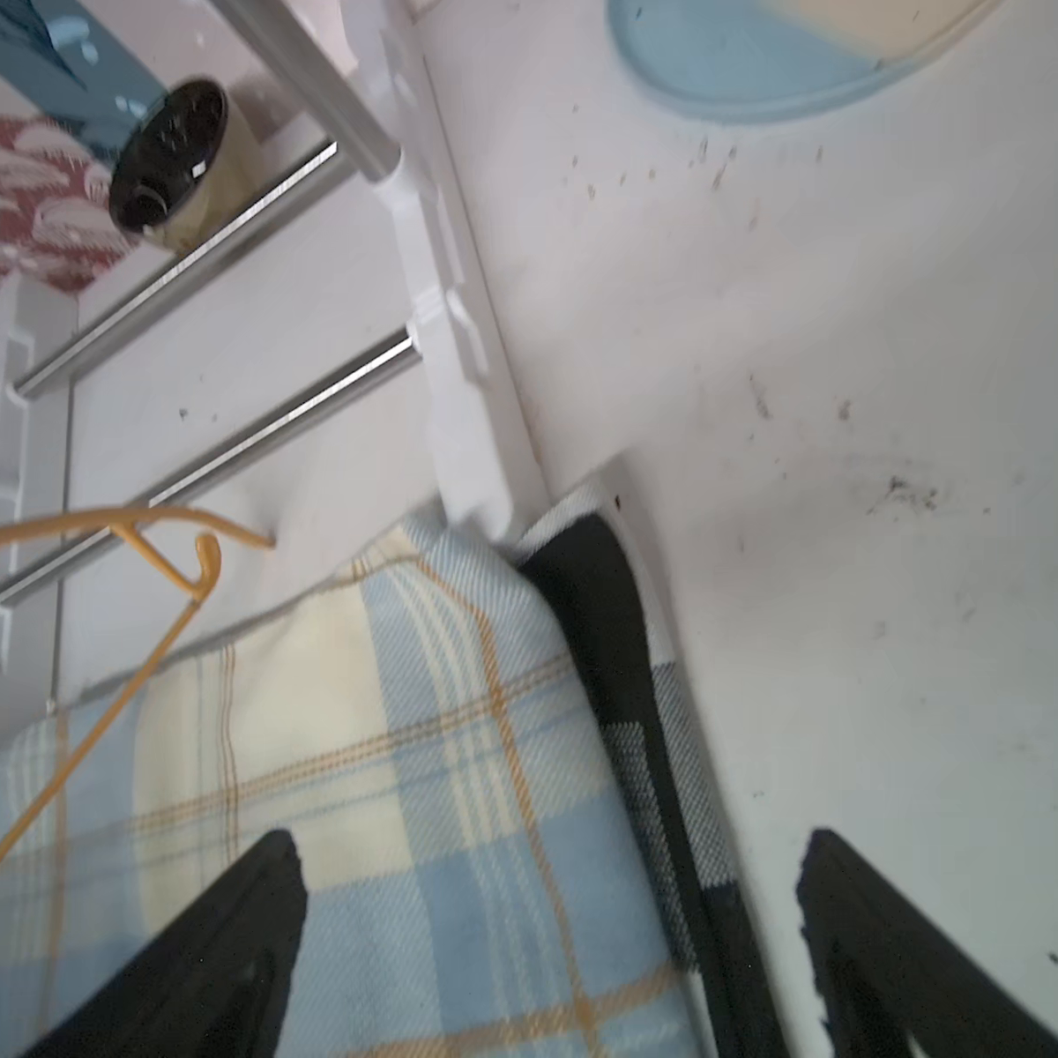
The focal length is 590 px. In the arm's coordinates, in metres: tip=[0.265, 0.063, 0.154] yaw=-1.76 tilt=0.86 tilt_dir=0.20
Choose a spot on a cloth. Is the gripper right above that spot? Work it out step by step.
Cloth: at (584, 548)
Where the gripper would land: (704, 791)
Gap right in the image ≈ -0.040 m
Gap up in the image ≈ 0.085 m
Image right, in the arm's axes = (cos(yaw), sin(yaw)) = (cos(-1.76), sin(-1.76)) = (-0.188, -0.982)
Image up, in the arm's axes = (-sin(yaw), cos(yaw)) = (0.982, -0.188)
Move = gap right × image right + gap up × image up = -0.040 × (-0.188, -0.982) + 0.085 × (0.982, -0.188) = (0.091, 0.023) m
New position = tip + move = (0.265, 0.063) + (0.091, 0.023) = (0.356, 0.086) m
Length of the move = √(0.091² + 0.023²) = 0.094 m
Lined up (within 0.02 m)? 0.094 ≥ 0.02, so no
